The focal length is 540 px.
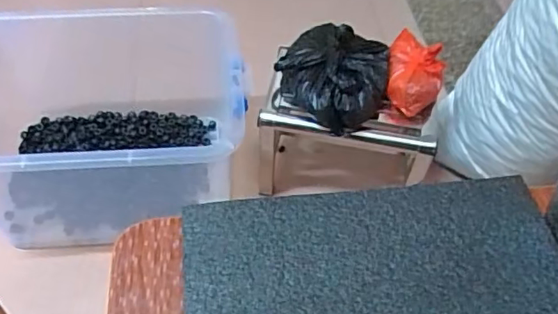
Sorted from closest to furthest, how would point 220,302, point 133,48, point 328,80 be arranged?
1. point 220,302
2. point 328,80
3. point 133,48

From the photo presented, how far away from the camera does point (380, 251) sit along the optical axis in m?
0.361

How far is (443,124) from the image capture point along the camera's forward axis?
1.095 m

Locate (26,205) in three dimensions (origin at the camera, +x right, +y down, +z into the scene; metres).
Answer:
(-0.449, 0.086, 0.965)

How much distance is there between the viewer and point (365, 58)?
90.6 cm

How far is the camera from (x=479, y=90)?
0.929 m

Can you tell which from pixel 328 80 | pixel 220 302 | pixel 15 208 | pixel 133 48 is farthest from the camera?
pixel 133 48

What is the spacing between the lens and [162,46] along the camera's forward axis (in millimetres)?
1049

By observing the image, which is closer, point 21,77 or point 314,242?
point 314,242

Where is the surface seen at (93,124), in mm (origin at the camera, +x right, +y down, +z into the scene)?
(-373, -66, 1091)

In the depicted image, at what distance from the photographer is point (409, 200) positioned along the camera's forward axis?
387 millimetres

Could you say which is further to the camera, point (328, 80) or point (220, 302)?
point (328, 80)

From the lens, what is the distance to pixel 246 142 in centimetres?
110.7

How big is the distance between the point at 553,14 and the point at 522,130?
217 mm

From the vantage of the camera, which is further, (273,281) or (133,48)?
(133,48)

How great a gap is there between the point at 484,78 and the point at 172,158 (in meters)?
0.536

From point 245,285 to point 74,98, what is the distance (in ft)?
3.228

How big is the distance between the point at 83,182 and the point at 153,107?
29.0 cm

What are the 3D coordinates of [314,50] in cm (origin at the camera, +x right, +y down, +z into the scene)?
(6.1, -18.1, 91.8)

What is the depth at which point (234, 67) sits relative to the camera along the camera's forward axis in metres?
0.889

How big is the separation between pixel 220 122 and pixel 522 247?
32.25 inches

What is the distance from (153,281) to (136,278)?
11mm

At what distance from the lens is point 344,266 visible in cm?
35.2
